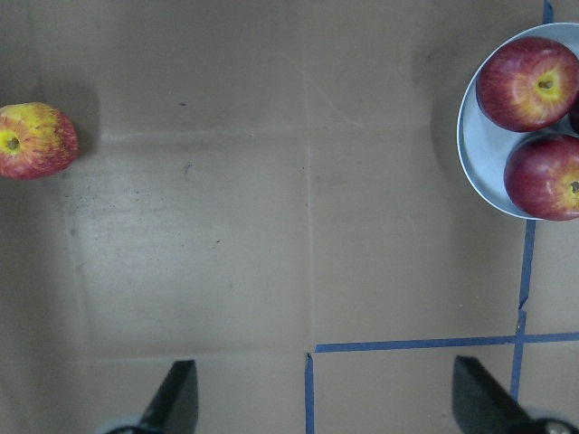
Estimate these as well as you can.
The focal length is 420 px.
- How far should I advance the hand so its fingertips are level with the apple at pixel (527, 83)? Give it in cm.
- 19.0 cm
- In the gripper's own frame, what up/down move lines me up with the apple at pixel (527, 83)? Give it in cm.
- Up: 14.6 cm
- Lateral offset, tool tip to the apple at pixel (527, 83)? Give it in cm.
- Right: 17.4 cm
